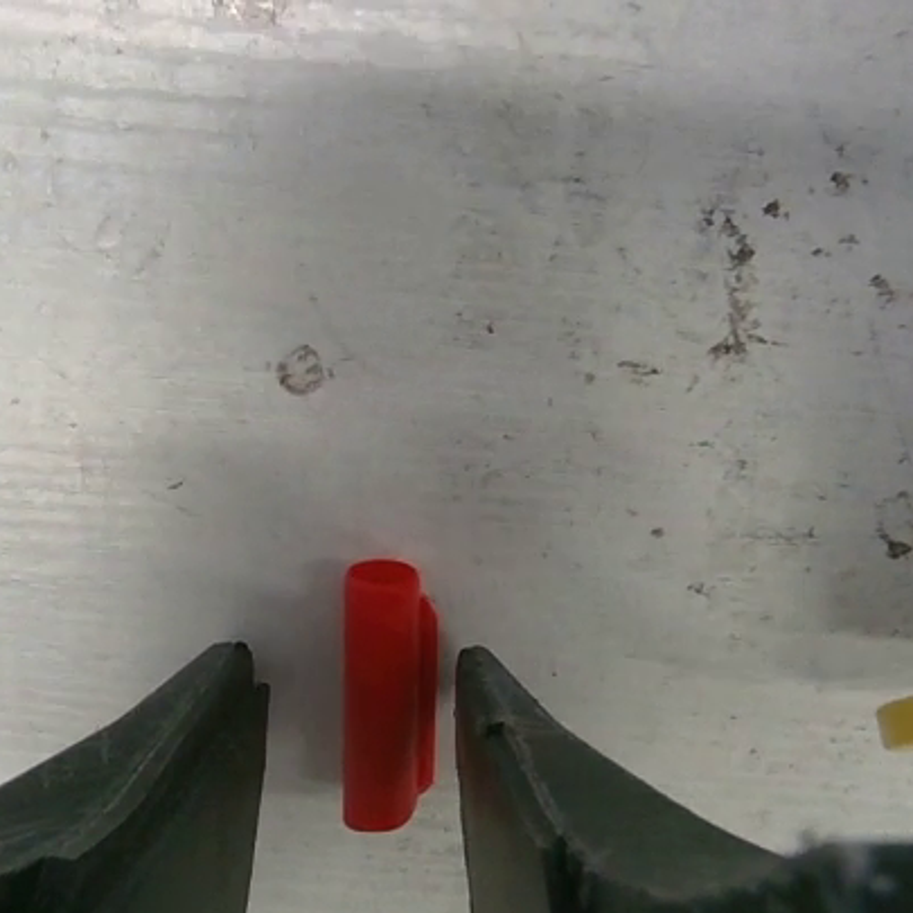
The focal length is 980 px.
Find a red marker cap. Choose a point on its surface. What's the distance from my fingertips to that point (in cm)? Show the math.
Where the fingertips would meet: pixel (351, 664), depth ≈ 14.9 cm
Red marker cap: pixel (386, 607), depth ≈ 14.1 cm
Ahead = object depth - fingertip depth = 14.1 - 14.9 = -0.8 cm
Right of the fingertips ≈ 0.5 cm
Down from the fingertips ≈ -0.9 cm
Distance = √(ahead² + right² + down²) = √((-0.8)² + 0.5² + (-0.9)²) = 1.3 cm
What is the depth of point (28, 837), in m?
0.075
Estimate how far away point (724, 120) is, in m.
0.126
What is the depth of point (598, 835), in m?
0.077
